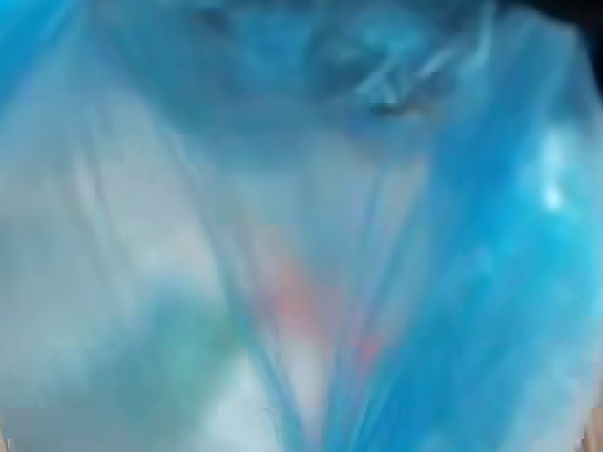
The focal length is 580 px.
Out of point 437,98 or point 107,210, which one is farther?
point 107,210

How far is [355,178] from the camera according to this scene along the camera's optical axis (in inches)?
5.17

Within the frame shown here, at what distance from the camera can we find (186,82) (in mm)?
121

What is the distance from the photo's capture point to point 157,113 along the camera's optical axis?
0.442 ft

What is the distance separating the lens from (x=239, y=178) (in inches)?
5.52

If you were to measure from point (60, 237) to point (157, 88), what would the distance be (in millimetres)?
63

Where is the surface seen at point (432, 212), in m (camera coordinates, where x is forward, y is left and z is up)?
(0.128, -0.030, 0.003)

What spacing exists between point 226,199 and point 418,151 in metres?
0.051

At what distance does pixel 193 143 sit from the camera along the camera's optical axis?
0.138m

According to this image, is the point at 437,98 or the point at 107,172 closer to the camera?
the point at 437,98

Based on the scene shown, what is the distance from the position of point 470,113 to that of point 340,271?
0.058 m

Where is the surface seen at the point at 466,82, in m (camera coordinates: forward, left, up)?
(0.095, -0.028, 0.024)

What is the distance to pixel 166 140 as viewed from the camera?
141 mm

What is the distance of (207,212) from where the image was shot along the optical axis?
151mm

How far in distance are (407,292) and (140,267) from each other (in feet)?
0.244

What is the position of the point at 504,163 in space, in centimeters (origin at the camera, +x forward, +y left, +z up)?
(11.6, -4.2, 1.3)

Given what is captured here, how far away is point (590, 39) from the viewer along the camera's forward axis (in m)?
0.071

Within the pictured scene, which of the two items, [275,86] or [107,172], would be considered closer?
[275,86]

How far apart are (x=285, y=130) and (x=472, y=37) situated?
4.6 cm

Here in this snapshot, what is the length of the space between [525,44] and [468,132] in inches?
1.06

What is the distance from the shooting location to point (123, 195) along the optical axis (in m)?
0.157
